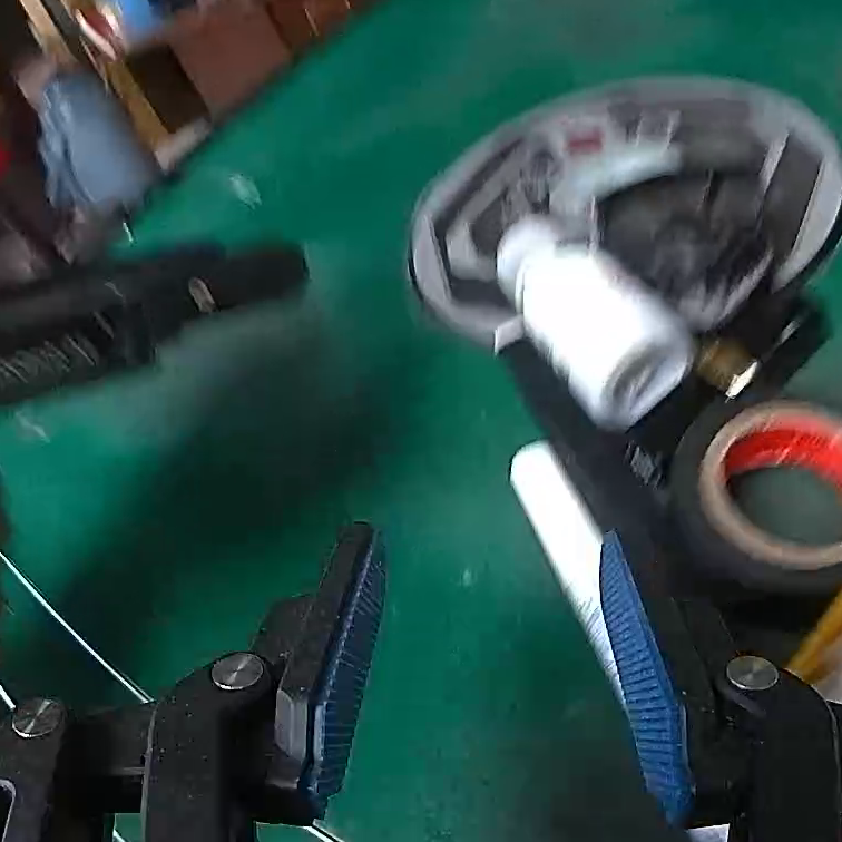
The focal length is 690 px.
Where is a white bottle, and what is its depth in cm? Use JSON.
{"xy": [593, 319], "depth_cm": 19.3}
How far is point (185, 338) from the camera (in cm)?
33.4
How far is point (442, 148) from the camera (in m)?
0.371
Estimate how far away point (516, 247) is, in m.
0.231
